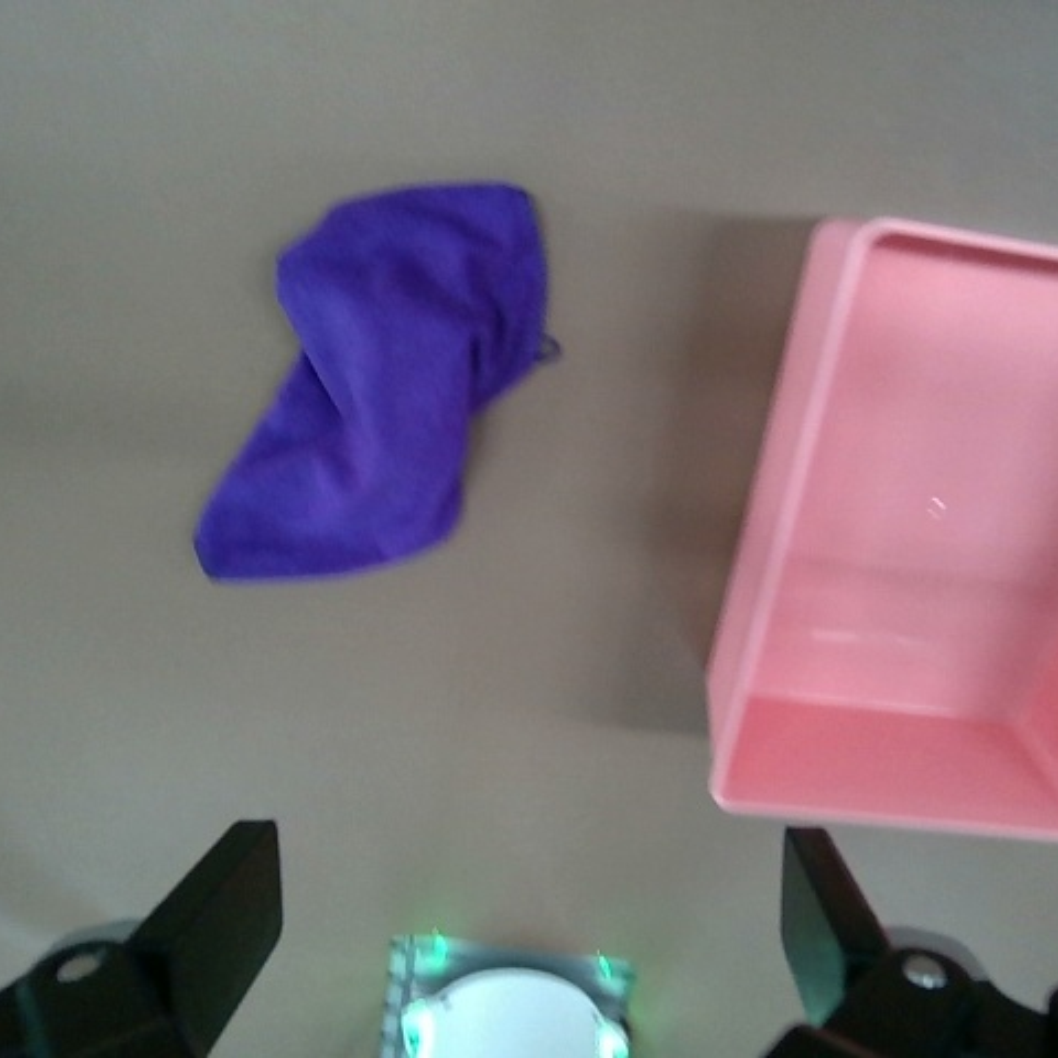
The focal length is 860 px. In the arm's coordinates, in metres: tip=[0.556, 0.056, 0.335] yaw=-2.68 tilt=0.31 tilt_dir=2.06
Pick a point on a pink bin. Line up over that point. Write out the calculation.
Pink bin: pixel (1023, 490)
Going straight down, the gripper lands at: (562, 382)
Error right in the picture ≈ 0.272 m
Error up in the picture ≈ -0.066 m
Picture right, in the arm's axes = (cos(yaw), sin(yaw)) = (cos(-2.68), sin(-2.68)) = (-0.895, -0.445)
Picture up, in the arm's axes = (-sin(yaw), cos(yaw)) = (0.445, -0.895)
Move = error right × picture right + error up × picture up = 0.272 × (-0.895, -0.445) + (-0.066) × (0.445, -0.895) = (-0.273, -0.062) m
Target = tip + move = (0.556, 0.056) + (-0.273, -0.062) = (0.283, -0.006) m
Distance to move = √((-0.273)² + (-0.062)²) = 0.280 m
Lined up before the move (within 0.02 m)? 0.280 ≥ 0.02, so no
